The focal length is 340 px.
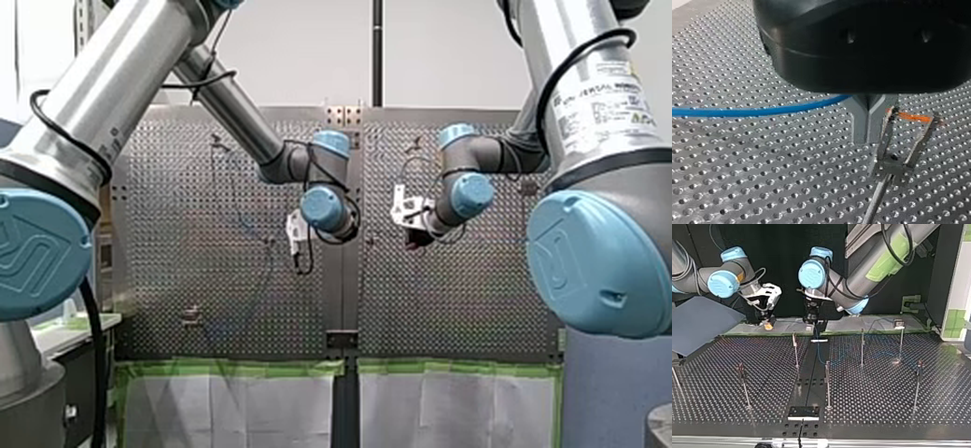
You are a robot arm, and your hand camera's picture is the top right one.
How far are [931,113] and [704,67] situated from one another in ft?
1.226

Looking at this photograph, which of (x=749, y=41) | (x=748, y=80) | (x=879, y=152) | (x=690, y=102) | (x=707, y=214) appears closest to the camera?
(x=879, y=152)

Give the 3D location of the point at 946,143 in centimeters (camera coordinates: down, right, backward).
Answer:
(4.7, 18.8, -49.8)

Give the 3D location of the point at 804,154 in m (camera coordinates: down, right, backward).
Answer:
(0.052, -0.021, -0.419)

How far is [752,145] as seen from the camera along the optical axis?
1.360 feet

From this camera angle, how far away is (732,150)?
40.2 cm

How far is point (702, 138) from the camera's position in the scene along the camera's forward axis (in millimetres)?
409

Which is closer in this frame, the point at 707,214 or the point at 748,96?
the point at 707,214

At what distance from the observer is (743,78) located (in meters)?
0.538

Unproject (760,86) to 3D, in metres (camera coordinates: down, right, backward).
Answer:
(-0.040, -0.094, -0.530)

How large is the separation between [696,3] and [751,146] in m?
0.474

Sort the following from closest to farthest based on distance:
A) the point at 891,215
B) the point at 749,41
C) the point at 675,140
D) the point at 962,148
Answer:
the point at 891,215 < the point at 675,140 < the point at 962,148 < the point at 749,41

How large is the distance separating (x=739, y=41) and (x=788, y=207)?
1.278 feet

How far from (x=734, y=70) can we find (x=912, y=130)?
0.972 feet

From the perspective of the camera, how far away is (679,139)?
400mm

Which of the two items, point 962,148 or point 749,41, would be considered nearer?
point 962,148

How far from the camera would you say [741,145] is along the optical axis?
41.1 centimetres

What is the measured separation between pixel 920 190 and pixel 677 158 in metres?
0.279

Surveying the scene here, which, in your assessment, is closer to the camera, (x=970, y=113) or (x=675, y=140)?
(x=675, y=140)

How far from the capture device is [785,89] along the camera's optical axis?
1.750ft

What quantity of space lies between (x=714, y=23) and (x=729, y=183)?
0.429m

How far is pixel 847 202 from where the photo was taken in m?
0.368

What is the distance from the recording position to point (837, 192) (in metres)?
0.378
